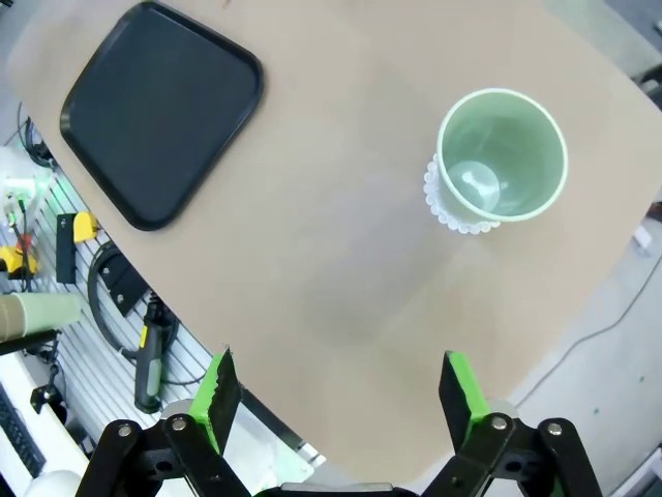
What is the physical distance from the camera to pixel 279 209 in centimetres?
41.1

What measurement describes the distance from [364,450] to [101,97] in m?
0.620

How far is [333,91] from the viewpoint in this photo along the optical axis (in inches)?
15.57

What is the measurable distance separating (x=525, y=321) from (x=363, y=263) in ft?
0.609

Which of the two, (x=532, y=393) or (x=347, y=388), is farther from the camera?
(x=532, y=393)

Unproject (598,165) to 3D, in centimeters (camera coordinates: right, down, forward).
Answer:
(29.3, -10.3, 33.5)

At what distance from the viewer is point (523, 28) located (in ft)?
1.133

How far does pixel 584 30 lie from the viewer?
1.066 meters

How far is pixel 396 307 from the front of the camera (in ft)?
1.270

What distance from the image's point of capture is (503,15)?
0.350 m

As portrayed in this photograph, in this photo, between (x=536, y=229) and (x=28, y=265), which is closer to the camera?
(x=536, y=229)

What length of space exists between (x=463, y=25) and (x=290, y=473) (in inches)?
27.47

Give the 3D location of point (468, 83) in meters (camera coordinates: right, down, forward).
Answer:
(0.148, -0.191, 0.364)

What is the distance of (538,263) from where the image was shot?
355mm

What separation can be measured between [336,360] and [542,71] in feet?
1.322

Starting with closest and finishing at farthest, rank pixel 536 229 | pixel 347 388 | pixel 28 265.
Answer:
pixel 536 229, pixel 347 388, pixel 28 265

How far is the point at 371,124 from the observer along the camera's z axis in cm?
38.8

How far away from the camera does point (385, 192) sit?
38.7cm

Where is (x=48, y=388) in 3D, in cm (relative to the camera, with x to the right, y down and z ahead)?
(-65.5, 30.0, 65.1)

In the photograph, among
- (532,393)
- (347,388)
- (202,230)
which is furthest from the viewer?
(532,393)

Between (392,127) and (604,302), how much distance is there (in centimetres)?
115.6

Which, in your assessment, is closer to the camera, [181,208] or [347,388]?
[347,388]

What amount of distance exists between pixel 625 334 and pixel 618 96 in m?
1.122
